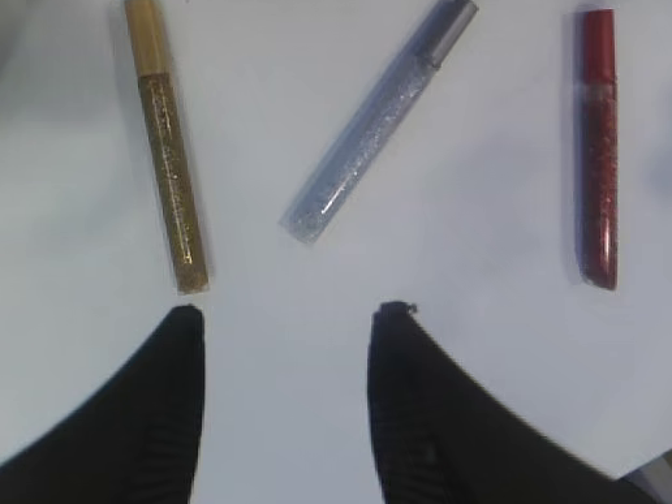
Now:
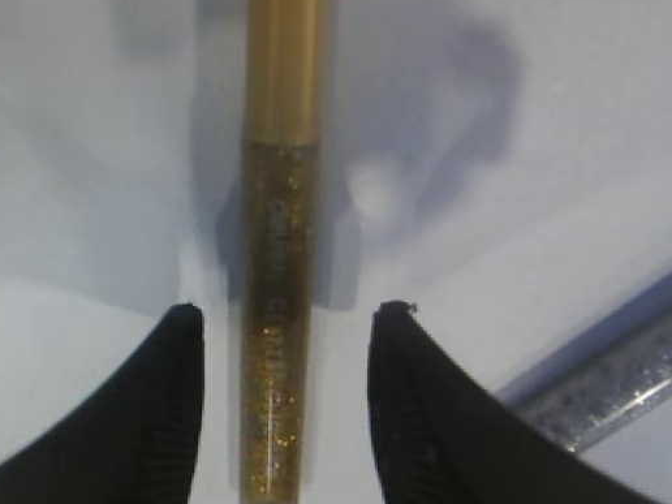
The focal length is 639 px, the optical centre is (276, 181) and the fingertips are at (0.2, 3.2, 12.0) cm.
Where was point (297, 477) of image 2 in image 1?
[201, 254]
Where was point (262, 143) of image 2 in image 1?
[145, 76]
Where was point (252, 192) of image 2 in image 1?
[144, 97]
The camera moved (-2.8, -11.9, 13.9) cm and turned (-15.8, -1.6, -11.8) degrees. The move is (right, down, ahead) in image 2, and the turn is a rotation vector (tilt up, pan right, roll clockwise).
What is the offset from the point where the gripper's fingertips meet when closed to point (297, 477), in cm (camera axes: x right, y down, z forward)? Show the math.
Same point in image 1: (201, 254)
Lens distortion: small
With the camera's turn undone = (201, 254) rotated by (15.8, 1.6, 11.8) degrees = (223, 63)
Parallax in y = 63 - 477 = -414 px
Pixels from centre = 63 - 181 = -118 px
Depth = (focal length · move down - pixels from centre · move ahead) / parallax = (639 · (-11.9) - (-118) · 13.9) / (-414) = (-7604.1 - (-1640.2)) / (-414) = -5963.9 / (-414) = 14.4 cm
Right of the camera = (x - centre x) · depth / focal length = (297 - 276) · 14.4 / 639 = 0.5 cm
Down from the camera = (y - centre y) · depth / focal length = (477 - 181) · 14.4 / 639 = 6.7 cm
From the fingertips = (right, down, depth) - fingertips = (0.5, 6.7, 14.4) - (0.2, 3.2, 12.0) = (0.3, 3.5, 2.4) cm
Between the fingers? no
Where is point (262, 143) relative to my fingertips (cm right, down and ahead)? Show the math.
Same point in image 1: (145, 76)
Lens distortion: small
With the camera's turn undone = (145, 76) rotated by (15.8, 1.6, 11.8) degrees = (198, -143)
Parallax in y = -143 - 143 = -286 px
Pixels from centre = -143 - 181 = -324 px
Depth = (focal length · move down - pixels from centre · move ahead) / parallax = (639 · (-11.9) - (-324) · 13.9) / (-286) = (-7604.1 - (-4503.6)) / (-286) = -3100.5 / (-286) = 10.8 cm
Right of the camera = (x - centre x) · depth / focal length = (262 - 276) · 10.8 / 639 = -0.2 cm
Down from the camera = (y - centre y) · depth / focal length = (143 - 181) · 10.8 / 639 = -0.6 cm
From the fingertips = (right, down, depth) - fingertips = (-0.2, -0.6, 10.8) - (0.2, 3.2, 12.0) = (-0.4, -3.8, -1.2) cm
Between the fingers? no
